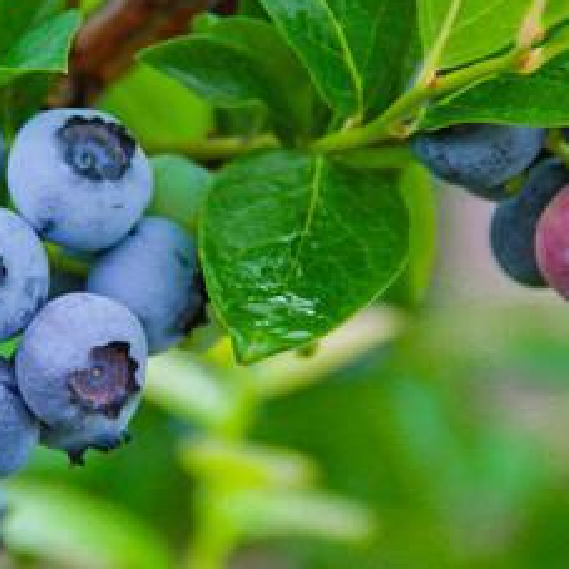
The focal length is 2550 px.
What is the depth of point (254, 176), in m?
0.270
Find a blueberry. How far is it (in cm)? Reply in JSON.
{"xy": [81, 372], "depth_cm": 24.6}
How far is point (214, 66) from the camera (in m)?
0.273
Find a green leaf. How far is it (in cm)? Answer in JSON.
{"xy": [550, 91], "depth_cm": 25.4}
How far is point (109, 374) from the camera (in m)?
0.248
